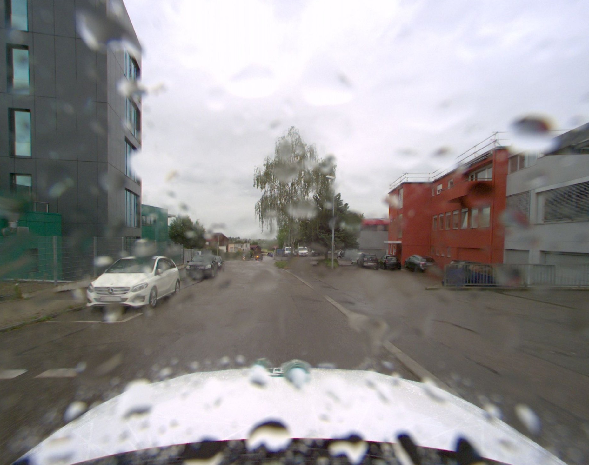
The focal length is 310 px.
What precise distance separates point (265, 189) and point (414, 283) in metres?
18.7

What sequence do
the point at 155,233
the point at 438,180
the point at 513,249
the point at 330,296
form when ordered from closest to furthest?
the point at 330,296 → the point at 513,249 → the point at 438,180 → the point at 155,233

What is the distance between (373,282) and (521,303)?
24.9ft

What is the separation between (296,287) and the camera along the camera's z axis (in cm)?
1430

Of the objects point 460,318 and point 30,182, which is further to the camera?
point 30,182

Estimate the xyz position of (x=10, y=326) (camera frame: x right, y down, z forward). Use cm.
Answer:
(-605, 198, 610)

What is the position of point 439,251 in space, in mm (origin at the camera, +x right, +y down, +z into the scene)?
(14816, 1990, 32536)

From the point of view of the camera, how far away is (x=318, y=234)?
1290 inches

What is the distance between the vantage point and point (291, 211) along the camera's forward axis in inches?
1183

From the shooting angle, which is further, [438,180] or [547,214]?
[438,180]

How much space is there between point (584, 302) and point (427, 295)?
4095 millimetres

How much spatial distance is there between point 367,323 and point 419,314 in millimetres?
1733

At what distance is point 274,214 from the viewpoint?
3041 cm

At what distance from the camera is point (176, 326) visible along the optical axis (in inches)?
254

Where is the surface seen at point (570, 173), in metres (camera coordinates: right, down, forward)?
(14.18, -2.97, 17.04)

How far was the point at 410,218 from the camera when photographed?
117 feet

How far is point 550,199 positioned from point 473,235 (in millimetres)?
7135

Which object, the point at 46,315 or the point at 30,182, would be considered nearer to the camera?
the point at 46,315

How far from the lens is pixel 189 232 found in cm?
4893

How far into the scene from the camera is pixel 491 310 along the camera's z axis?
26.2 feet

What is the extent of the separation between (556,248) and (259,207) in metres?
24.3

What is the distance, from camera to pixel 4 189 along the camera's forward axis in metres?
19.2

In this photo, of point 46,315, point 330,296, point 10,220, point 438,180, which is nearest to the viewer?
point 46,315
